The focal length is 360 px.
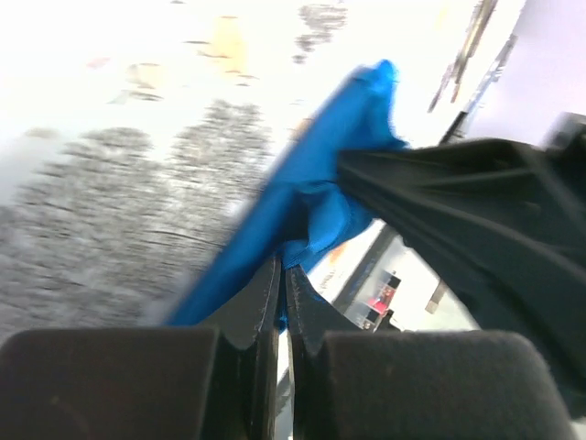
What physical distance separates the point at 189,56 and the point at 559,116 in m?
0.780

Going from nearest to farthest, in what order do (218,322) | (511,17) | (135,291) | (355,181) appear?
1. (218,322)
2. (135,291)
3. (355,181)
4. (511,17)

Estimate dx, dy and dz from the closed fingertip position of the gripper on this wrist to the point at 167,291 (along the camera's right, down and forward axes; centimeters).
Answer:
(-3.8, 0.5, -3.0)

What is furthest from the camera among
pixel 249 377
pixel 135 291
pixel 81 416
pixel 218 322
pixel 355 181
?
pixel 355 181

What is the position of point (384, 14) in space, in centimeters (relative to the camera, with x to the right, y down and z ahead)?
(4.3, -9.0, 15.4)

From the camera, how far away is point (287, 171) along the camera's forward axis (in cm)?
14.2

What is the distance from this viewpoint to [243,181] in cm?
12.6

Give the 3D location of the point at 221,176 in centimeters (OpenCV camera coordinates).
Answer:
(-2.0, -1.5, 11.4)

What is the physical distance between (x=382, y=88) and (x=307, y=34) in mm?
57

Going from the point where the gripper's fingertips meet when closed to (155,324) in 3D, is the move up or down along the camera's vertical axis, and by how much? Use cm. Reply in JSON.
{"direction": "down", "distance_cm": 1.8}

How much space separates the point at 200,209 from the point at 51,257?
0.147 ft

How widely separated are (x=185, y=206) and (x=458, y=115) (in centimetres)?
49.5

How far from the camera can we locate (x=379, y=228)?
0.403 meters

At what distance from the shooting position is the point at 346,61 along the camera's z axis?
0.482 ft

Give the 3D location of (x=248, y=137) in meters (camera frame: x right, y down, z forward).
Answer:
(-0.012, -0.028, 0.116)

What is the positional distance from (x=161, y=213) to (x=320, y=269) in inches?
7.30

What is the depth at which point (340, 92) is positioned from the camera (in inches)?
5.97

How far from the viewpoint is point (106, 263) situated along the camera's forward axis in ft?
0.299

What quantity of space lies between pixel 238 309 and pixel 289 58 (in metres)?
0.079

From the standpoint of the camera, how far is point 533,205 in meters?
0.137

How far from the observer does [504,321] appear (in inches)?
4.98

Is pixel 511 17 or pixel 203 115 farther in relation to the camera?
pixel 511 17

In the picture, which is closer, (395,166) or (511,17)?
(395,166)

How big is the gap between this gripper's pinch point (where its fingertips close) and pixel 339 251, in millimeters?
154

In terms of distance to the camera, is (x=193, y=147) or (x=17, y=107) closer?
(x=17, y=107)

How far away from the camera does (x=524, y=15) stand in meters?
0.560

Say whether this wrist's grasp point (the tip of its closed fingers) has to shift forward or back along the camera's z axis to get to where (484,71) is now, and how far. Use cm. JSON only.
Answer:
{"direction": "forward", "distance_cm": 35.9}
